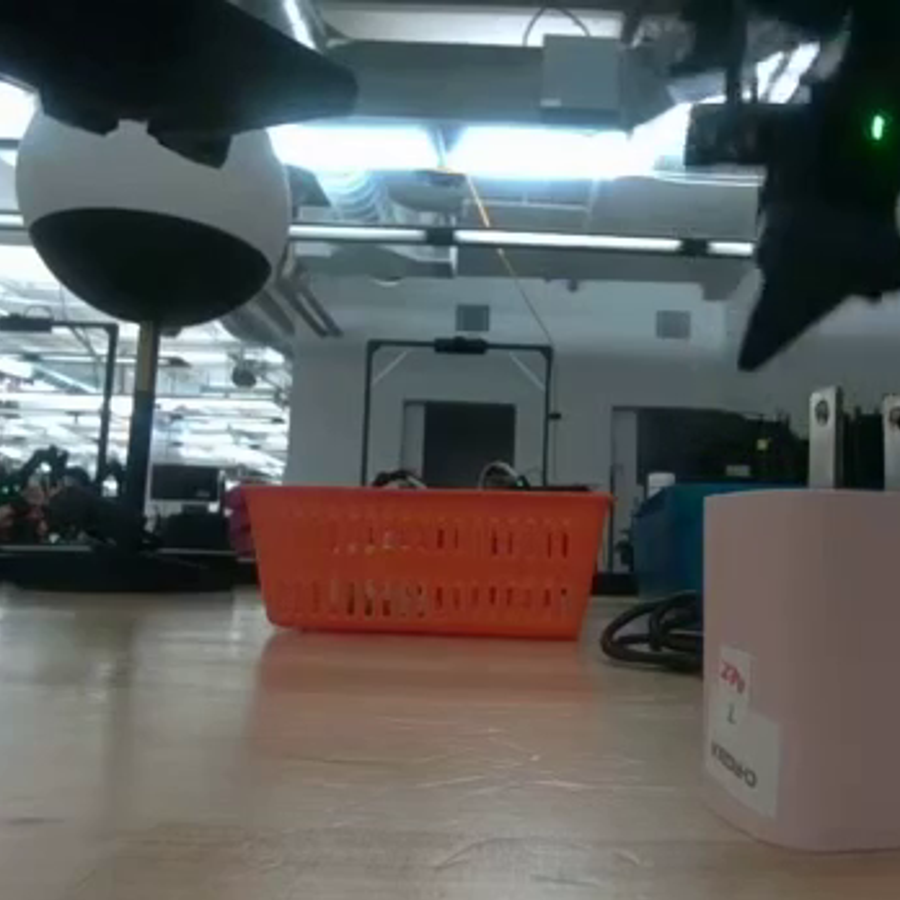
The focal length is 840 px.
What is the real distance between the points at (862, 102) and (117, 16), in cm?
30.4
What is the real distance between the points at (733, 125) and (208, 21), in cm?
22.8
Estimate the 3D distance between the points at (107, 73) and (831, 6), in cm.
30.4
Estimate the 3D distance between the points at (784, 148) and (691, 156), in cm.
4.4
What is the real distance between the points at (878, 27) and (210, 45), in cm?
28.2
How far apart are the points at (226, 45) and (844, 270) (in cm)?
24.8
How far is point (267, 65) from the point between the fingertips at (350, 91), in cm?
2.6
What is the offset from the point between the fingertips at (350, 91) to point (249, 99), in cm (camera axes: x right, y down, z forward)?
-3.0, 0.7, -0.9
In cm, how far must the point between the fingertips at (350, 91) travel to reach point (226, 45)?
3.9
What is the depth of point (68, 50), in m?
0.26
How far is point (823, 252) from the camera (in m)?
0.35
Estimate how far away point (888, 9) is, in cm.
36.7
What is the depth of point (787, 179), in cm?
40.1
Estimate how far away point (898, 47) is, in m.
0.37
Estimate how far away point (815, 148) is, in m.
0.39
